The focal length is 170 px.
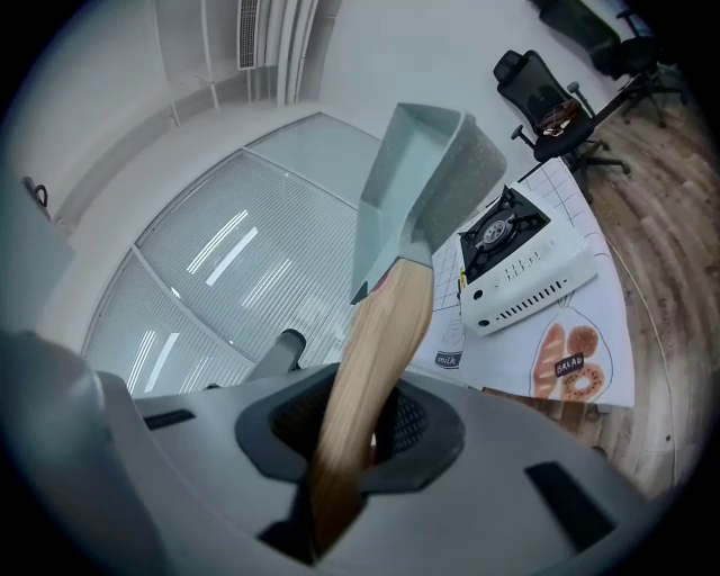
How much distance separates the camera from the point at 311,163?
3.711 feet

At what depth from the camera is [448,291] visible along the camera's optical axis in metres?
0.56

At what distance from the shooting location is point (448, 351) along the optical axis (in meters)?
0.41

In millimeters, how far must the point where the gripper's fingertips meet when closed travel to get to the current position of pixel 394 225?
159

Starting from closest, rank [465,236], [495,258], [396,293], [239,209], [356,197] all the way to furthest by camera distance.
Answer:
[396,293], [495,258], [465,236], [239,209], [356,197]

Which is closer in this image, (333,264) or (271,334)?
(271,334)

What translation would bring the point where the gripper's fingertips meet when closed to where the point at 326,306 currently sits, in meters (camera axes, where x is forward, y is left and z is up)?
(0.754, 0.158, -0.057)

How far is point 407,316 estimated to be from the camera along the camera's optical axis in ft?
0.25

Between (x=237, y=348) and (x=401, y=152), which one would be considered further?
(x=237, y=348)

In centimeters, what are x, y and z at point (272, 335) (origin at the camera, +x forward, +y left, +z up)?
(74.8, 41.2, -24.3)

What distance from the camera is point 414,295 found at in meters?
0.08

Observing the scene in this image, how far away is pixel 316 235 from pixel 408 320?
972 mm

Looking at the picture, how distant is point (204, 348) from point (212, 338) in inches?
2.61

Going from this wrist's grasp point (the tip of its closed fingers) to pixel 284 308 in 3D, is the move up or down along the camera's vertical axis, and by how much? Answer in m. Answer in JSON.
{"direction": "down", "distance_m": 0.065}

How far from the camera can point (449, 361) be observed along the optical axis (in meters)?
0.38

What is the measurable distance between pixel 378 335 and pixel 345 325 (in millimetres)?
810

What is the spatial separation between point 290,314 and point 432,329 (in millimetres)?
640

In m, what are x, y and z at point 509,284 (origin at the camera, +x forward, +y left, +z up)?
(0.237, -0.257, 0.002)

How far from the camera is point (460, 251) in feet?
1.47

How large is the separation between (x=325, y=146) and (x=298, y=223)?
0.90 m

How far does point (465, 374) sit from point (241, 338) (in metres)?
0.88

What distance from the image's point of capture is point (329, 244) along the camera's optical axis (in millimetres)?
963

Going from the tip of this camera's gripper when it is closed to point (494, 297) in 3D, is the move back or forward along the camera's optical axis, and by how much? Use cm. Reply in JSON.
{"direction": "forward", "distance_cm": 15.3}

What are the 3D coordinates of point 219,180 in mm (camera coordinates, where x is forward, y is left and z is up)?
(901, 991, 746)

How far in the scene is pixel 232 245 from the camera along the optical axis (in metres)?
0.81

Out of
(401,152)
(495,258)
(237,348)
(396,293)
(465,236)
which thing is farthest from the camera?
(237,348)

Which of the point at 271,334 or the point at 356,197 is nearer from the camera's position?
the point at 271,334
